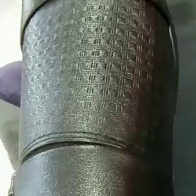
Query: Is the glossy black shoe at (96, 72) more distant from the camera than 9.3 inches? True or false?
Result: False
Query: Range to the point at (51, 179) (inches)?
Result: Close to 4.7 inches.
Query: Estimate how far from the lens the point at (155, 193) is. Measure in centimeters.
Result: 12.2 centimeters or so.
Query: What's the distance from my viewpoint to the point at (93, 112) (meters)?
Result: Approximately 0.127 meters.
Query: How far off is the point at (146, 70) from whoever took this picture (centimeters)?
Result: Somewhere near 13.8 centimeters.
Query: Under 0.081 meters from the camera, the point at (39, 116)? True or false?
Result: False
